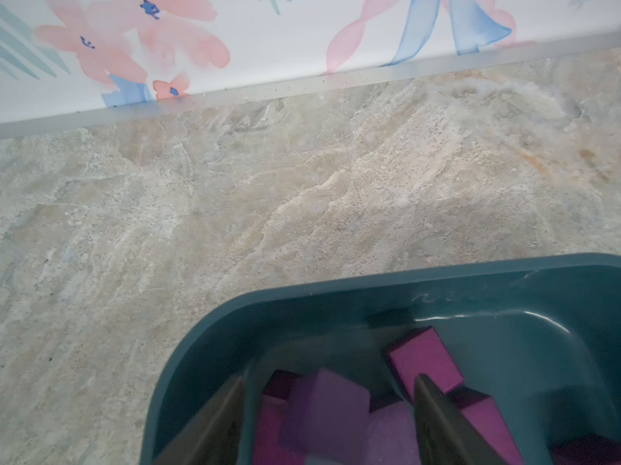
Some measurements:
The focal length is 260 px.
Prompt: If the purple cube located at [593, 449] were mistakenly moved to exactly where the purple brick located at [419, 354] is, would it shift to the left or right?
Response: left

Prompt: If a person described the purple cube located at [593, 449] as being to the left of the purple brick located at [419, 354] here, did they get it right?
Response: no

Prompt: Trimming the image from the bottom edge upward, which of the purple cube located at [593, 449] or the purple brick located at [419, 354] stays visible longer?
Response: the purple brick

